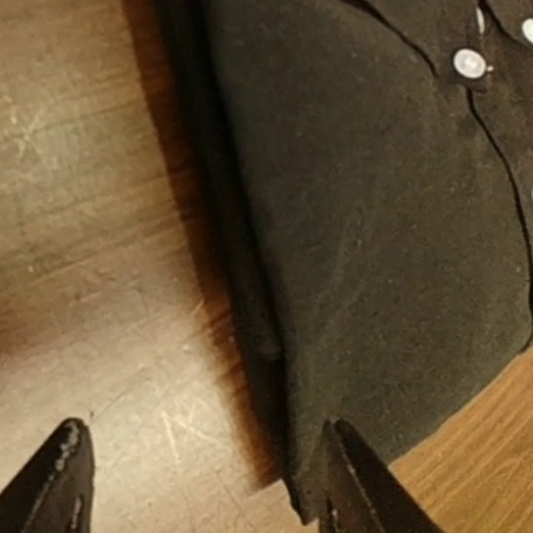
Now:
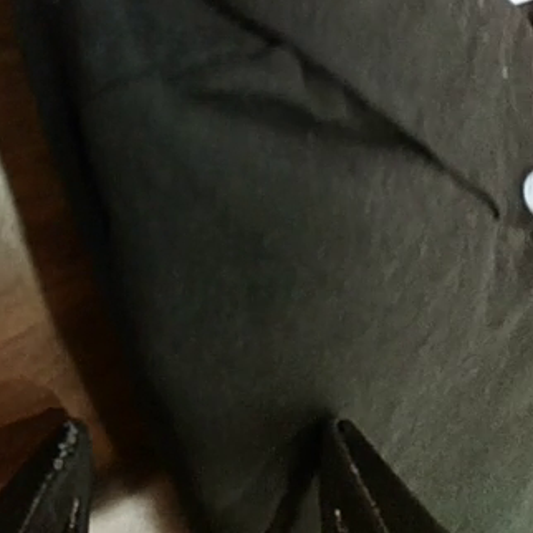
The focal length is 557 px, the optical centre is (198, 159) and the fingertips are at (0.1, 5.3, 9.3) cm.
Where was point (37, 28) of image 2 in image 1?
out of view
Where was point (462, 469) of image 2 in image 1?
[427, 271]
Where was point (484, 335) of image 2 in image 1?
[433, 154]
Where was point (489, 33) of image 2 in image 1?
out of view
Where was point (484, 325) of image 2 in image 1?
[433, 145]
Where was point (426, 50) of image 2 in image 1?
out of view
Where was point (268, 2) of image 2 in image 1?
out of view
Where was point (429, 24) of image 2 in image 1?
out of view
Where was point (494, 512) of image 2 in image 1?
[456, 317]
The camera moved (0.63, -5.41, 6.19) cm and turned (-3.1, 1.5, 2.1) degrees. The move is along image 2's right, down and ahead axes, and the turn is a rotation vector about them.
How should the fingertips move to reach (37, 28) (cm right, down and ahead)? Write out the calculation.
Match in image 1: out of view, so can't triangulate
Estimated depth: about 8.3 cm
Right of the camera = (x - centre x) * depth / focal length = (37 - 198) * 8.3 / 557 = -2.4 cm
Down from the camera = (y - centre y) * depth / focal length = (28 - 159) * 8.3 / 557 = -2.0 cm
Offset = (right, down, depth) - fingertips = (-2.4, -2.0, 8.3) - (0.1, 5.3, 9.3) = (-2.5, -7.3, -1.0) cm
Would the fingertips close on that exact spot? no
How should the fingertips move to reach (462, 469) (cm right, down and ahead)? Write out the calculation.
Match in image 1: (427, 271)
Lens distortion: too large to triangulate
Estimated depth: about 11.4 cm
Right of the camera: about 6.6 cm
Down from the camera: about 7.8 cm
Offset = (right, down, depth) - fingertips = (6.6, 7.8, 11.4) - (0.1, 5.3, 9.3) = (6.5, 2.5, 2.1) cm
Would the fingertips close on that exact spot? no
